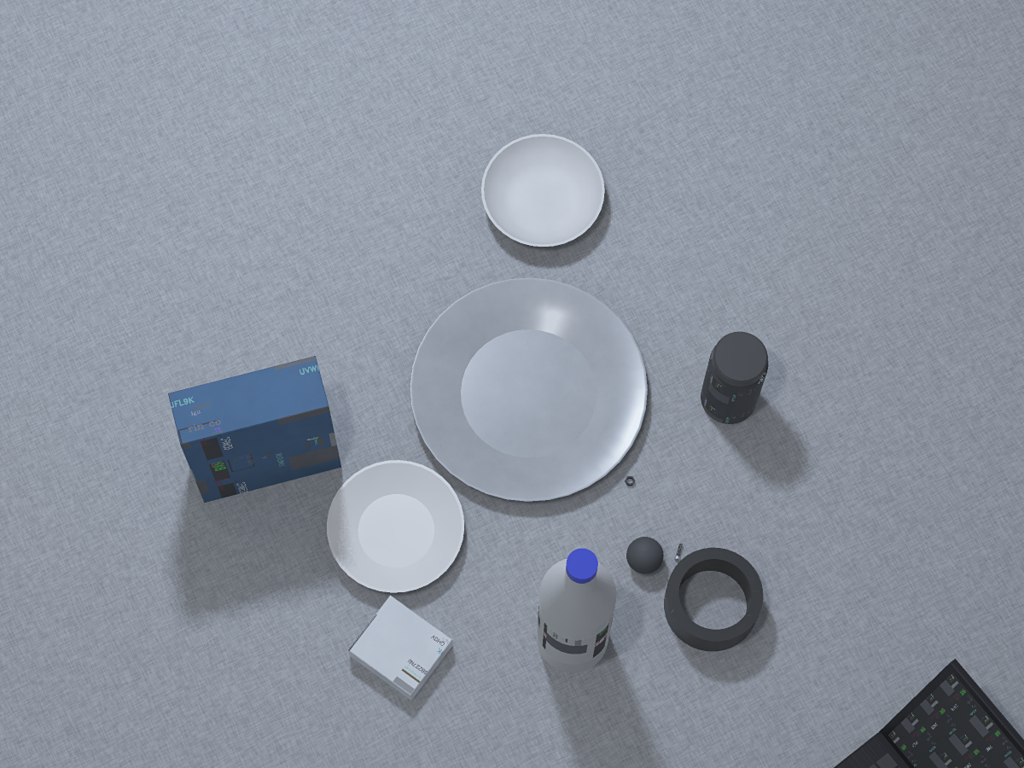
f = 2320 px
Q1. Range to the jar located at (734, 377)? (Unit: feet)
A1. 7.9

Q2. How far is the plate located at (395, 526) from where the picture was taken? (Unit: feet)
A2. 8.2

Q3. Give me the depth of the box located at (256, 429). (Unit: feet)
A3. 7.7

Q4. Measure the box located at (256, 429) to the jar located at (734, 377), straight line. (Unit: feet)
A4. 1.6

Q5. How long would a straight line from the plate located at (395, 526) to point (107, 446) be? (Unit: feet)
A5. 1.1

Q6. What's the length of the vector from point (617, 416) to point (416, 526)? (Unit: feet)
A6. 0.8

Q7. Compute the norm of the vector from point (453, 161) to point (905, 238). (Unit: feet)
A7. 1.7

